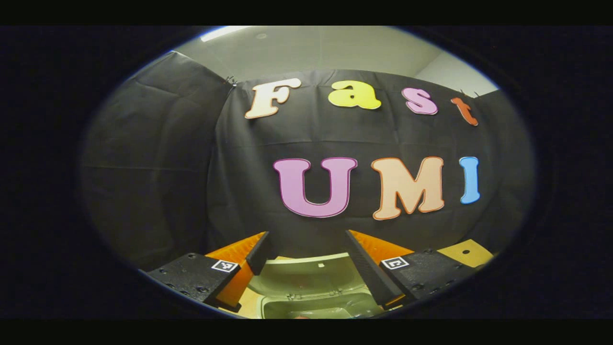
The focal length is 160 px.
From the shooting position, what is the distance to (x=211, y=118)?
0.605 m

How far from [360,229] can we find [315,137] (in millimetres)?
445

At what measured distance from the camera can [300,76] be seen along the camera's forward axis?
0.686 m

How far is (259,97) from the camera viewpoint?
68.3 cm

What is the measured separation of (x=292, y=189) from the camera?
1.879 ft

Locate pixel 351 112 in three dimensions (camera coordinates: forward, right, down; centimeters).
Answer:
(57.4, 19.2, -29.9)

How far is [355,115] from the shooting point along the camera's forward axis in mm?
568

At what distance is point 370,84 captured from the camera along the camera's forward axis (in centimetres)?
59.9

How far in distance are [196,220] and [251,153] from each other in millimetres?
419

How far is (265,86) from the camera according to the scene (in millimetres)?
708

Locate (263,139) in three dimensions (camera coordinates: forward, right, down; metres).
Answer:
(0.616, -0.187, -0.171)

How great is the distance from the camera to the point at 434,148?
1.546ft

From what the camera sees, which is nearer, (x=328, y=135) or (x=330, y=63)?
(x=328, y=135)

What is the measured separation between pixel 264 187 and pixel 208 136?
399 mm

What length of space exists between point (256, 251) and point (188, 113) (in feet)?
2.289

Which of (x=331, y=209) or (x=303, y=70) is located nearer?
(x=331, y=209)

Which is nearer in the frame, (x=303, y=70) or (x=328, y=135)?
(x=328, y=135)
